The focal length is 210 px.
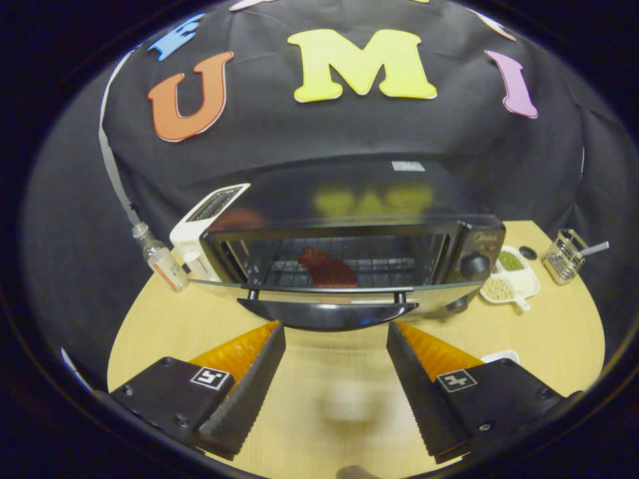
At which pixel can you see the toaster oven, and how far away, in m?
[363, 226], 0.185 m

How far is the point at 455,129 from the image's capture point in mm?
392

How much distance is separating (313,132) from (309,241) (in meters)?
0.306

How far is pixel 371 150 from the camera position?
468 millimetres

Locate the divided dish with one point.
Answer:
(512,276)

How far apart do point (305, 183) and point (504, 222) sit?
559mm

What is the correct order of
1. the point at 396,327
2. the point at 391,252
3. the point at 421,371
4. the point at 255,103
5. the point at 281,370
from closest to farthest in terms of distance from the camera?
the point at 421,371, the point at 396,327, the point at 281,370, the point at 391,252, the point at 255,103

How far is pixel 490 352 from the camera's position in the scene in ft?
0.619

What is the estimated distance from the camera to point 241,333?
0.306 meters

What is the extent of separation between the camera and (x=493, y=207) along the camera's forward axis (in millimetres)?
502

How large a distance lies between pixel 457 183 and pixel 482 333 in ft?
0.860

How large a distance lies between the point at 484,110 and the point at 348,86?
1.225 ft

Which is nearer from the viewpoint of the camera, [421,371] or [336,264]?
[421,371]

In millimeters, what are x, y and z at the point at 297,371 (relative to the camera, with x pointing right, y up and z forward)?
(-35, -206, 239)

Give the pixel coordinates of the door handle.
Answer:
(327, 314)

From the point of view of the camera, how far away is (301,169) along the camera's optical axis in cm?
35.3

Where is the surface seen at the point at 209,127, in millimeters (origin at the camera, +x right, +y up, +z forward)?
(-309, 345, 443)

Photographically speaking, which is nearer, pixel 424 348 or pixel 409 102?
pixel 424 348

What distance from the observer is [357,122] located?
0.434 meters

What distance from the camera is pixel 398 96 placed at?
37.6 cm
